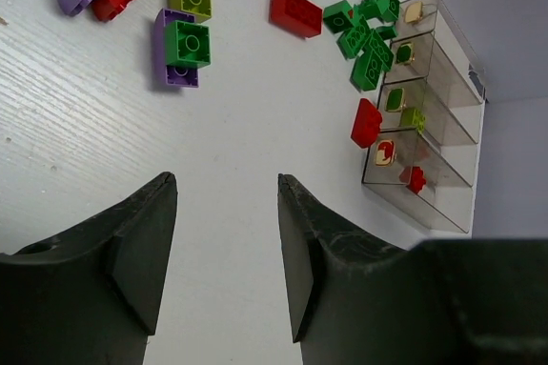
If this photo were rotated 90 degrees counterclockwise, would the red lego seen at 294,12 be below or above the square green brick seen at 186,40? above
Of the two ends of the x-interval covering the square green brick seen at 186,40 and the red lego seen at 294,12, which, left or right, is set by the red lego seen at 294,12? right
